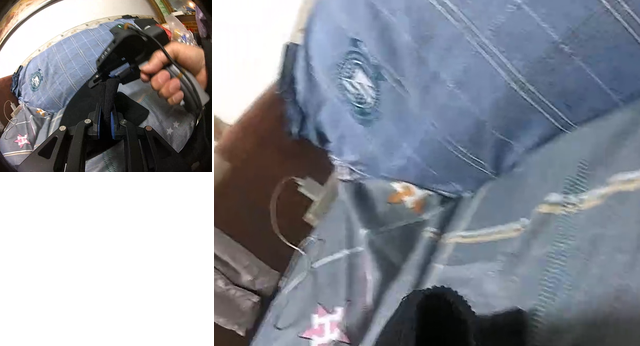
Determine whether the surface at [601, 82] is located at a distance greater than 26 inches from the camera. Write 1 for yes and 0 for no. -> 0
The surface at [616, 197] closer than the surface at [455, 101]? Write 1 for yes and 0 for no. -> 1
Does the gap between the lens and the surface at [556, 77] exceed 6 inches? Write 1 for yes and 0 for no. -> 1
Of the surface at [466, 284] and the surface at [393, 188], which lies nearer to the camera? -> the surface at [466, 284]
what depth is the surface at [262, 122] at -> ~29.7 inches
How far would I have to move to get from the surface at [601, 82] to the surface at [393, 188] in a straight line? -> ~15.9 inches
